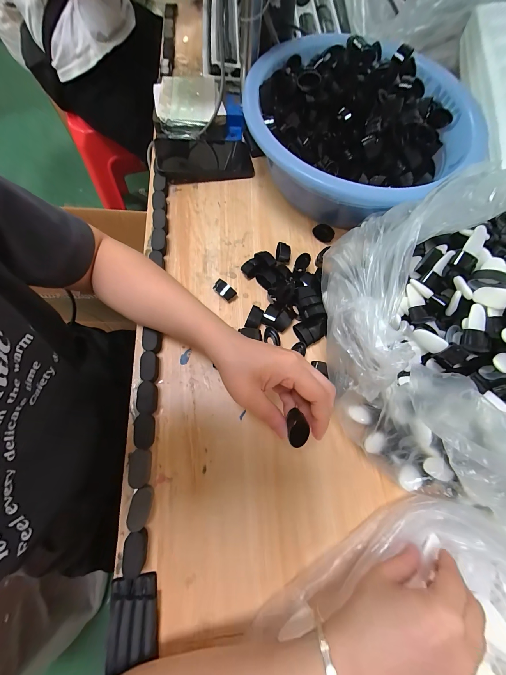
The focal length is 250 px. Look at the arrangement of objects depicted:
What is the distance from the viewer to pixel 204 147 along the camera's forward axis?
463 mm

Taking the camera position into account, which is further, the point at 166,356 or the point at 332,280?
the point at 166,356

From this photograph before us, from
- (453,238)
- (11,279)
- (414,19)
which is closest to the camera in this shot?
(11,279)

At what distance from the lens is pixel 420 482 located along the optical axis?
0.866ft

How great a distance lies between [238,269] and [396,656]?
1.320 ft

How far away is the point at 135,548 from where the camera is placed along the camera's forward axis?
249 mm

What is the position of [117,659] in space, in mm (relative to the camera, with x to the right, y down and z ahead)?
(-120, 283, 224)

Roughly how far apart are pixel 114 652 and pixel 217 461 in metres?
0.174

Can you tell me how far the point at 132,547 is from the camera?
0.817 ft

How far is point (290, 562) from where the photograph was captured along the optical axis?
10.26 inches

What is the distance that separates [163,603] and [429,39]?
0.997 m

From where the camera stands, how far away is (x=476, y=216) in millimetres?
282

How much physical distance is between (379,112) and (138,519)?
2.116 ft

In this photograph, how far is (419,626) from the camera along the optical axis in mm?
180

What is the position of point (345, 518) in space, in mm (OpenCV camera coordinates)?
(101, 197, 277)

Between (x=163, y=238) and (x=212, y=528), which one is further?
(x=163, y=238)

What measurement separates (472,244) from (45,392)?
0.510 meters

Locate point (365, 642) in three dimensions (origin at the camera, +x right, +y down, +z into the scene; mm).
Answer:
(82, 221, 185)

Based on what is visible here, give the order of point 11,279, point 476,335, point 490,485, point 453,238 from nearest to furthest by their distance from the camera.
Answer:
point 490,485
point 11,279
point 476,335
point 453,238

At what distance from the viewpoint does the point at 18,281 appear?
0.228 m

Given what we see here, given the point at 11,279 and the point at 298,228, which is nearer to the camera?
the point at 11,279

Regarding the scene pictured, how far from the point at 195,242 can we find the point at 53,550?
0.448 meters

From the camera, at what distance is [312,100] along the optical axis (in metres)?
0.420
